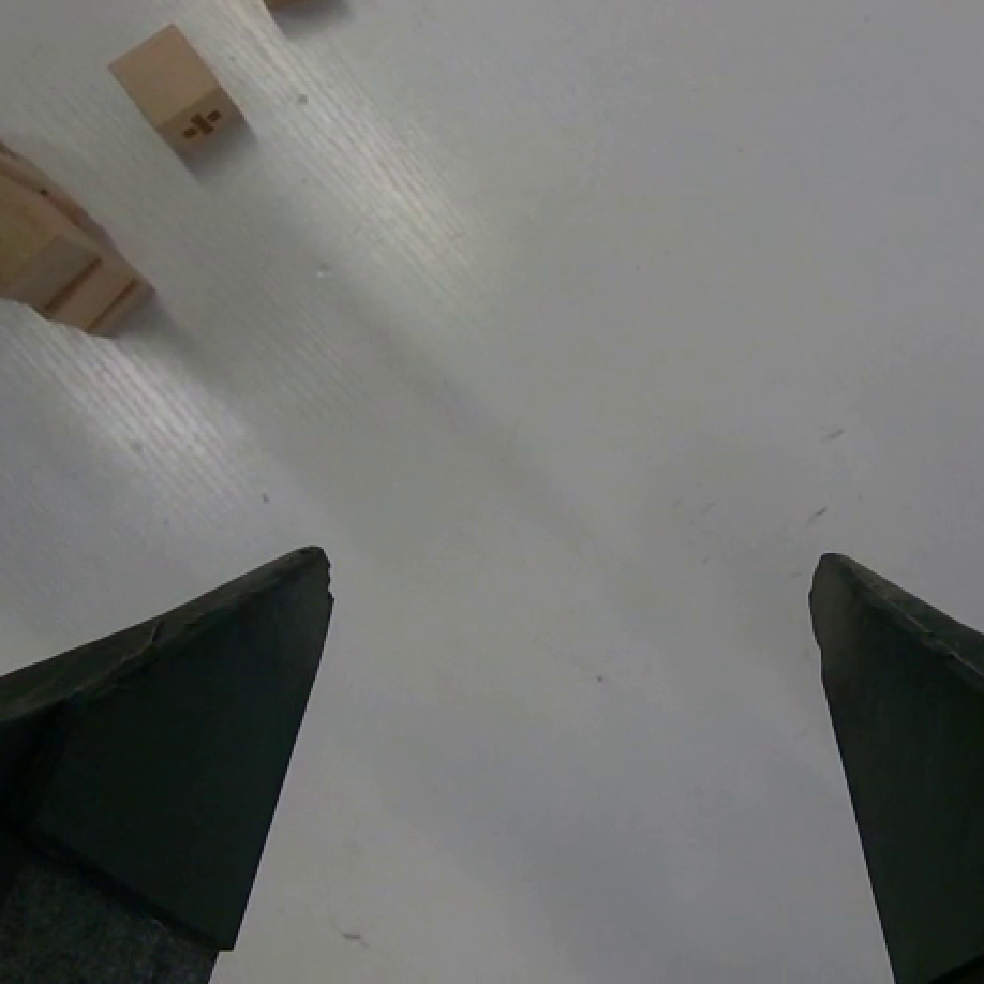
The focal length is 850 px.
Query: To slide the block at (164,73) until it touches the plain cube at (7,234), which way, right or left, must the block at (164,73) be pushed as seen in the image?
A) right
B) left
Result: B
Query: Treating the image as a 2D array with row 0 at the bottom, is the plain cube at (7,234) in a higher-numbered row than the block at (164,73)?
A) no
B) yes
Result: A
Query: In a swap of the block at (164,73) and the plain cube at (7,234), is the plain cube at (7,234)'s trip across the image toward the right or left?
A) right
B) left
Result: A
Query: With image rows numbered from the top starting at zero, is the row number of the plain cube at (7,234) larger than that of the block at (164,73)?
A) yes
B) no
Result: A
